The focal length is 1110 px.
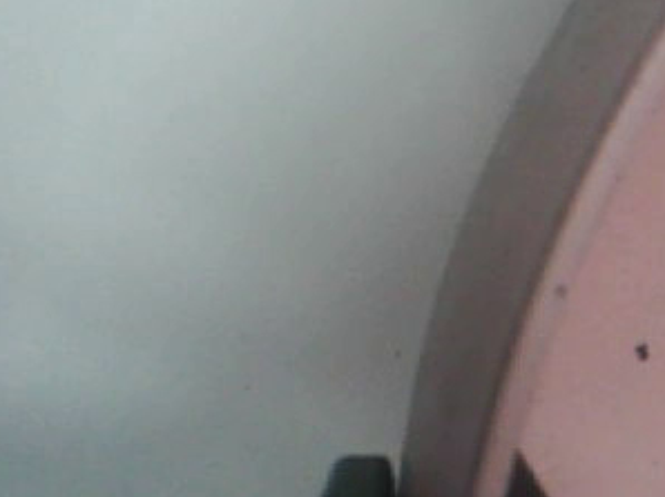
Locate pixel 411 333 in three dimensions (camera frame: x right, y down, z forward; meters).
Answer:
(0.015, 0.016, 0.213)

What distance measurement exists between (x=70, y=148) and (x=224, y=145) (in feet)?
0.081

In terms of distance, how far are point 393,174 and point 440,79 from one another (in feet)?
0.062

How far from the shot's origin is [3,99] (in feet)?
0.547

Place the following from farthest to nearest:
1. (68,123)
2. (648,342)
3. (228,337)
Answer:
1. (228,337)
2. (68,123)
3. (648,342)

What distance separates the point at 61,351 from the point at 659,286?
0.343 ft

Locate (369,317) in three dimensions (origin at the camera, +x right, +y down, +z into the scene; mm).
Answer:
(7, 13, 208)

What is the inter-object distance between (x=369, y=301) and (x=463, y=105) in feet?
0.131

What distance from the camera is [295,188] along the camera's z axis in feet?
0.631

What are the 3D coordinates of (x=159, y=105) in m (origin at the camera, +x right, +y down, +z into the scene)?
(-0.027, -0.022, 0.177)

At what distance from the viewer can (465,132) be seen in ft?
0.668

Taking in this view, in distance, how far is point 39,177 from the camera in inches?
6.81

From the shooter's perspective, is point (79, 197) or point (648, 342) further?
point (79, 197)

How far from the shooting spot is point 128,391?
7.53 inches

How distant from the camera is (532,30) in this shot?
0.203m

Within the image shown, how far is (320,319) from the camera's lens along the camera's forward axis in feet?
0.668

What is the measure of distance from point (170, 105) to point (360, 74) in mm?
33

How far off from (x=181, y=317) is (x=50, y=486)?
3.6 cm

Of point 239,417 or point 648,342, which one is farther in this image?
point 239,417

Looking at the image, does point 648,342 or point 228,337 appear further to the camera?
point 228,337

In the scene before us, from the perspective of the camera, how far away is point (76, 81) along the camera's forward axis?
171 millimetres

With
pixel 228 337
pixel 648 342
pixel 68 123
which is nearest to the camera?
pixel 648 342

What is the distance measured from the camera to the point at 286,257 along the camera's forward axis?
0.644 ft
